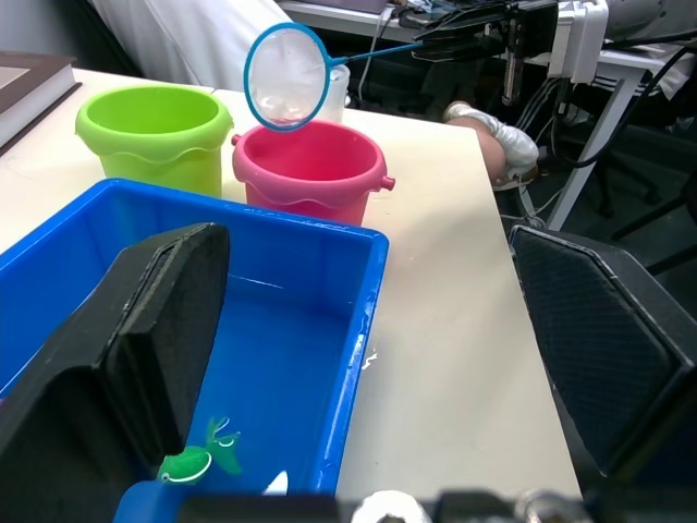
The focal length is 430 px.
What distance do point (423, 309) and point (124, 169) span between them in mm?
249

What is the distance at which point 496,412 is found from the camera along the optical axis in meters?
0.267

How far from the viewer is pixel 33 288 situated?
0.768ft

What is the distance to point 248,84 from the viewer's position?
0.315m

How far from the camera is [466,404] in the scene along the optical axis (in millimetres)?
269

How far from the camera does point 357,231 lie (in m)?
0.260

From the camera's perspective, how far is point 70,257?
9.98 inches

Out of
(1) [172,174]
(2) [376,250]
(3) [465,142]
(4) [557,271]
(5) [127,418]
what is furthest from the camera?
(3) [465,142]

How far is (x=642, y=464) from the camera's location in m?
0.062

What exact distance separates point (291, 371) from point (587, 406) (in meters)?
0.205

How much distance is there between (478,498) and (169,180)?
326mm

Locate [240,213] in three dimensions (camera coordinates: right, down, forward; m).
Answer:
(-0.065, -0.029, 0.269)

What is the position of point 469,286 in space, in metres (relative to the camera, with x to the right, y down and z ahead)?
(0.106, 0.022, 0.360)

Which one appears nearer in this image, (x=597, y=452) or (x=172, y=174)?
(x=597, y=452)

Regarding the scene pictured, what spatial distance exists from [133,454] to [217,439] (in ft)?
0.545

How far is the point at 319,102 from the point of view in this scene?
325 millimetres

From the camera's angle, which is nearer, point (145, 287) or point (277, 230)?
point (145, 287)

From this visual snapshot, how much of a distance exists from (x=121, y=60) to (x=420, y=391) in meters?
0.832

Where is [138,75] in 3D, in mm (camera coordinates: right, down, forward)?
(-395, -353, 817)

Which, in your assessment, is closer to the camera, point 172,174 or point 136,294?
point 136,294

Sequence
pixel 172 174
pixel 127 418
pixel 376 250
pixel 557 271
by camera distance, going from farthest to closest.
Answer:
pixel 172 174
pixel 376 250
pixel 557 271
pixel 127 418

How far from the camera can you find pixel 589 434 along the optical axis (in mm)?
70

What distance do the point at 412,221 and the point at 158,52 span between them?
65.8 centimetres
